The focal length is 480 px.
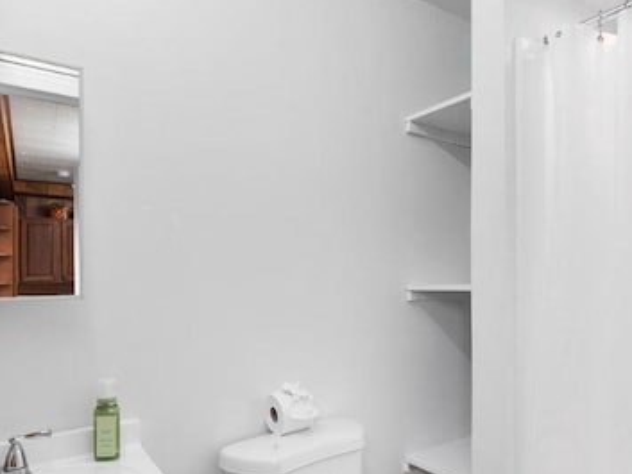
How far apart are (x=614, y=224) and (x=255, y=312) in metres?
1.01

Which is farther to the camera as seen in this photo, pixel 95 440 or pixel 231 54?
pixel 231 54

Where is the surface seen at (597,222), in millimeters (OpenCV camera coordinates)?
(687, -33, 1192)

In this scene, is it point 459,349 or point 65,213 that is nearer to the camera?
point 65,213

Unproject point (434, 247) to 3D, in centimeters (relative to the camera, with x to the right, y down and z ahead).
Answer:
(49, 5, 203)

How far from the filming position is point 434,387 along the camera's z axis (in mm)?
1979

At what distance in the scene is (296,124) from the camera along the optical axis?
5.42 feet

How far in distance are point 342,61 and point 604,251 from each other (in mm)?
1089

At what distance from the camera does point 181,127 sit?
1.41 meters

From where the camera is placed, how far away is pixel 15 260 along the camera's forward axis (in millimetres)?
1128

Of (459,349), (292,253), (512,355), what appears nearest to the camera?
(512,355)

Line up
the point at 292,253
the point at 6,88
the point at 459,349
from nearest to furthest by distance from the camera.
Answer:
the point at 6,88 → the point at 292,253 → the point at 459,349

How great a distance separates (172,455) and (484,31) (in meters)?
1.53

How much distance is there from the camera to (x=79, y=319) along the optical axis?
48.1 inches

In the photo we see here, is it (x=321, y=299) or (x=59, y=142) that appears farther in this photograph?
(x=321, y=299)

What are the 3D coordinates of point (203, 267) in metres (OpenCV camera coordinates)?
(-0.33, 0.09, 1.42)

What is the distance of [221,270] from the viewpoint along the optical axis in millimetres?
1451

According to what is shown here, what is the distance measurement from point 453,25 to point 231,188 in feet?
4.43

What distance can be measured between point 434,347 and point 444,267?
1.13 feet

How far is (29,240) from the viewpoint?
1161 mm

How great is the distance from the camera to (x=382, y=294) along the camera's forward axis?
6.05 ft

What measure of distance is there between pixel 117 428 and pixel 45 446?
166 millimetres

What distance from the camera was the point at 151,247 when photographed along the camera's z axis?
4.38ft
